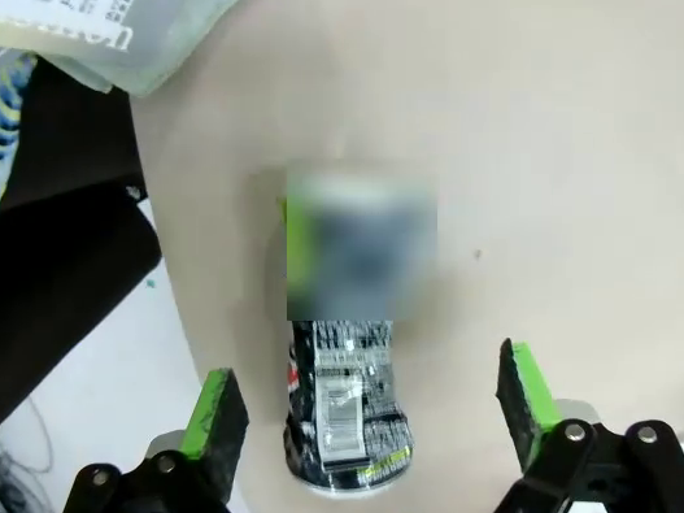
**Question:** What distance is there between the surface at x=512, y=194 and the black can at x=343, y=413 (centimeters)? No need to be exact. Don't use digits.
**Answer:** eleven centimetres

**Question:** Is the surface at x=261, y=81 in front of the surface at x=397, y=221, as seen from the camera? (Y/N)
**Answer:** N

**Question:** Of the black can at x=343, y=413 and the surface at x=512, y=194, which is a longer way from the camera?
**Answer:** the surface at x=512, y=194

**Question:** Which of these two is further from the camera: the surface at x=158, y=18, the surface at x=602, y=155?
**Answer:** the surface at x=602, y=155

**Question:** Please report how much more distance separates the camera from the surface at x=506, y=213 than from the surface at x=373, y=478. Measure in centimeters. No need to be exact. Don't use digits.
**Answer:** three centimetres

